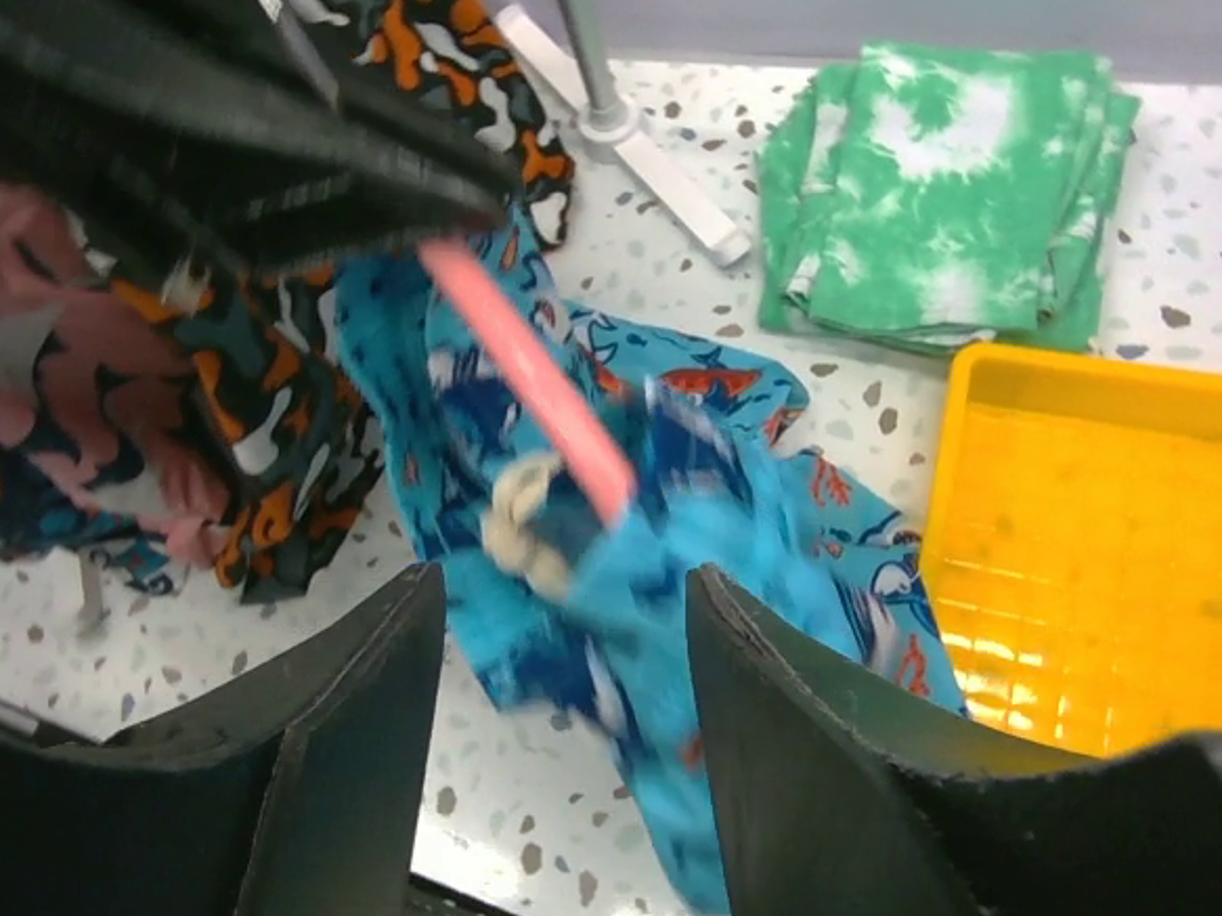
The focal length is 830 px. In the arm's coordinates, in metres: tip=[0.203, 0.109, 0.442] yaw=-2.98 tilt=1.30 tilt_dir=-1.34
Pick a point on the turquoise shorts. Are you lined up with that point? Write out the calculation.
Turquoise shorts: at (761, 566)
Spot straight below the gripper: (584, 599)
Offset right in the image ≈ 0.035 m
Offset up in the image ≈ 0.009 m
Image right, in the arm's axes = (cos(yaw), sin(yaw)) = (cos(-2.98), sin(-2.98)) = (-0.987, -0.161)
Image up, in the arm's axes = (-sin(yaw), cos(yaw)) = (0.161, -0.987)
Move = offset right · image right + offset up · image up = 0.035 · (-0.987, -0.161) + 0.009 · (0.161, -0.987) = (-0.033, -0.015) m
New position = tip + move = (0.203, 0.109) + (-0.033, -0.015) = (0.170, 0.094) m
Distance to move = √((-0.033)² + (-0.015)²) = 0.036 m
Lined up (within 0.02 m)? 0.036 ≥ 0.02, so no
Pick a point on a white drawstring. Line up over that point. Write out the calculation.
White drawstring: at (508, 535)
Spot straight below the gripper: (584, 599)
Offset right in the image ≈ -0.050 m
Offset up in the image ≈ 0.053 m
Image right, in the arm's axes = (cos(yaw), sin(yaw)) = (cos(-2.98), sin(-2.98)) = (-0.987, -0.161)
Image up, in the arm's axes = (-sin(yaw), cos(yaw)) = (0.161, -0.987)
Move = offset right · image right + offset up · image up = -0.050 · (-0.987, -0.161) + 0.053 · (0.161, -0.987) = (0.058, -0.044) m
New position = tip + move = (0.203, 0.109) + (0.058, -0.044) = (0.261, 0.065) m
Distance to move = √(0.058² + (-0.044)²) = 0.073 m
Already lined up (within 0.02 m)? 0.073 ≥ 0.02, so no
